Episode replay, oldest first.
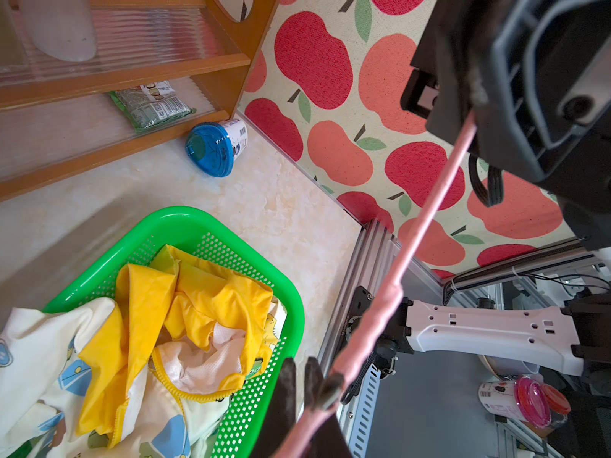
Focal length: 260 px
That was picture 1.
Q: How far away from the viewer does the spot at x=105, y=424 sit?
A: 0.262 metres
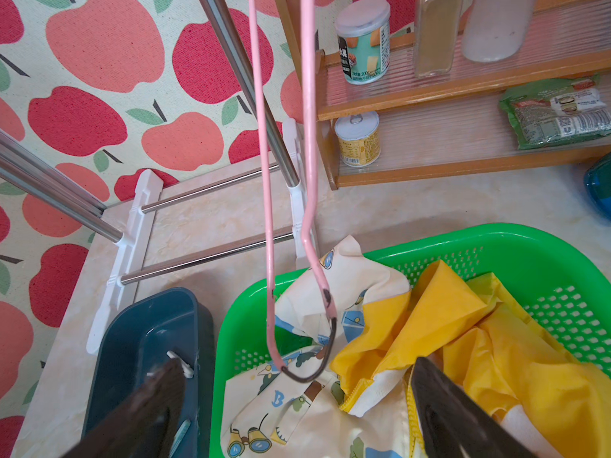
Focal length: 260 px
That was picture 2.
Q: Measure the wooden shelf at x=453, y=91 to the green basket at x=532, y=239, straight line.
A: 0.174 metres
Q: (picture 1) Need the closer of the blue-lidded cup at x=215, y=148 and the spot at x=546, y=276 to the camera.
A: the blue-lidded cup at x=215, y=148
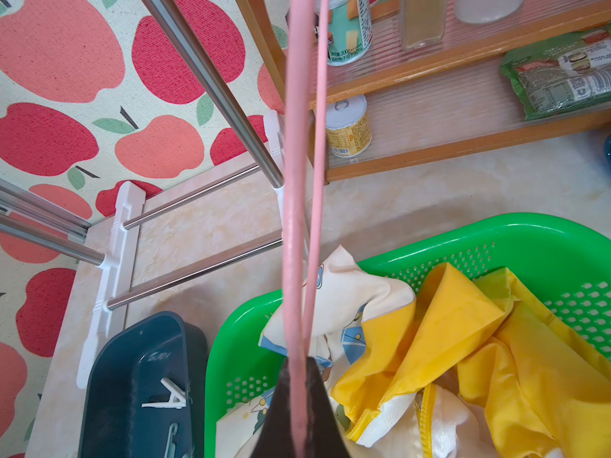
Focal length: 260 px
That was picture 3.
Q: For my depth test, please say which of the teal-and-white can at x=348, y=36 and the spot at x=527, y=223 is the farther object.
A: the teal-and-white can at x=348, y=36
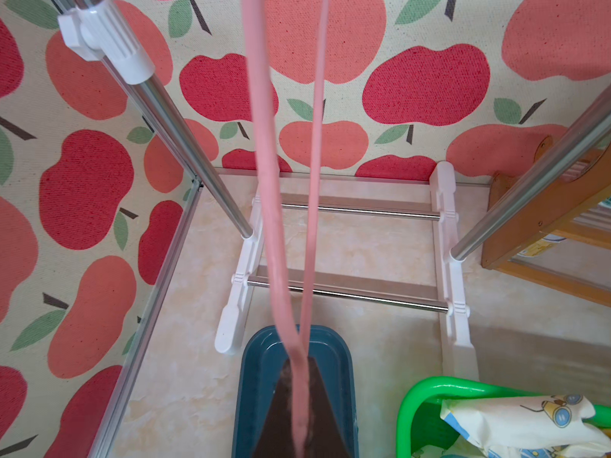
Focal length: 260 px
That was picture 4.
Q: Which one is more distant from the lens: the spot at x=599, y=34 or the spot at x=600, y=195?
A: the spot at x=599, y=34
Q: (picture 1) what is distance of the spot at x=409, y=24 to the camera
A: 0.428 metres
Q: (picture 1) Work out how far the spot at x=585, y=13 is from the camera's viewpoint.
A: 0.069 metres
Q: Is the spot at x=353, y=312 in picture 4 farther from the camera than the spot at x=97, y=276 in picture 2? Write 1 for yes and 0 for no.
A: 0
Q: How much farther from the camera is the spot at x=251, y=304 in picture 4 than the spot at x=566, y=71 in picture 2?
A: 0.211 metres
